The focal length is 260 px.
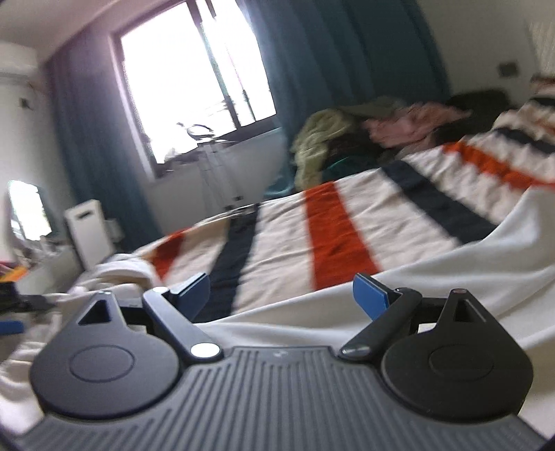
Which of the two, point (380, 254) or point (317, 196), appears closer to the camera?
point (380, 254)

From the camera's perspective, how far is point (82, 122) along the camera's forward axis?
162.5 cm

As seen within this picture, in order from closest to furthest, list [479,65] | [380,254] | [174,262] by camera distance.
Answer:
[380,254] → [174,262] → [479,65]

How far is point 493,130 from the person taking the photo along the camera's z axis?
557 mm

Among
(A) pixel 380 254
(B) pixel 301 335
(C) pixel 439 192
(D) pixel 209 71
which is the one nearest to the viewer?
(B) pixel 301 335

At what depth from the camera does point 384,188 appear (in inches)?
21.42

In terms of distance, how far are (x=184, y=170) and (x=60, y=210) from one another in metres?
1.19

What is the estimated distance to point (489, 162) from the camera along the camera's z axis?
17.33 inches

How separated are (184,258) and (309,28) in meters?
1.70

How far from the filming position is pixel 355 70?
1.55 m

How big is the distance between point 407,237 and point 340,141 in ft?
3.62

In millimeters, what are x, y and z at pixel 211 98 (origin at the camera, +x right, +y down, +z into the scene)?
(-552, -912, 1819)

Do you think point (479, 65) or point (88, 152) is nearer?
point (479, 65)

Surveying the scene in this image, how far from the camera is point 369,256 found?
0.34 metres

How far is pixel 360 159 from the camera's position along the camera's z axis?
125.8 cm

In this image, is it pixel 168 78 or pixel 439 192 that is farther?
pixel 168 78

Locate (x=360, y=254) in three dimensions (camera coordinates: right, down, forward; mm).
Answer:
(112, 55, 357)

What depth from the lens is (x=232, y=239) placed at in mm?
605

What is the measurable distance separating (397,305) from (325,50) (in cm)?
184.9

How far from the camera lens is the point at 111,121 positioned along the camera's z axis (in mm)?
1662

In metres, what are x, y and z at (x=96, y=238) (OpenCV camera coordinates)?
(-1.138, 0.141, 1.281)

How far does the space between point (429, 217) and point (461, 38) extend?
1.76m

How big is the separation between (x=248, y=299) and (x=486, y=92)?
1.82 m
